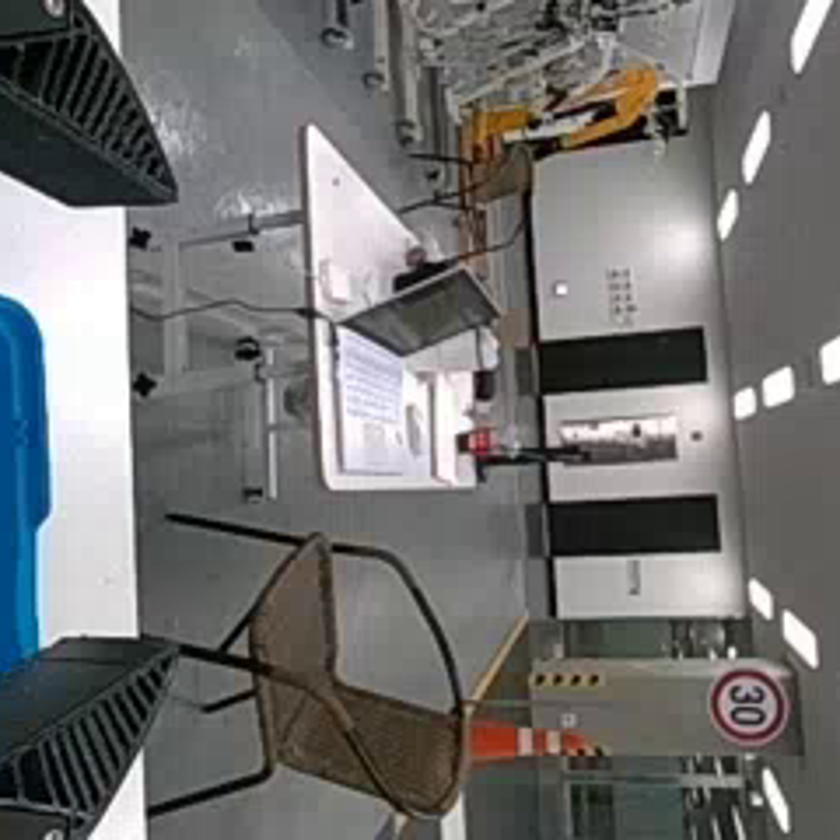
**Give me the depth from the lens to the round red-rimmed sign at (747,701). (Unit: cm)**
Approx. 444.7 centimeters.

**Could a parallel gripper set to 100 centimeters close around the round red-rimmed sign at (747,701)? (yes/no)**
Yes.

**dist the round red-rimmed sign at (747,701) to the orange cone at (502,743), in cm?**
Approx. 146.5 centimeters.

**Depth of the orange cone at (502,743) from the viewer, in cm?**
Approx. 453.9 centimeters.

